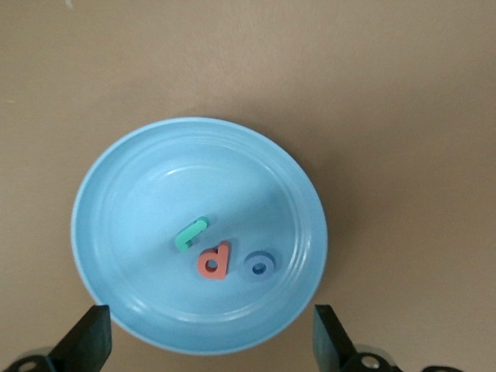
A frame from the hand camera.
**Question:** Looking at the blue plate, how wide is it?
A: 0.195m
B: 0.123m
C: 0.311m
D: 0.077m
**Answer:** A

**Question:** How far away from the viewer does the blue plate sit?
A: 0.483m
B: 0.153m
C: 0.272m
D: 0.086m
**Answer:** C

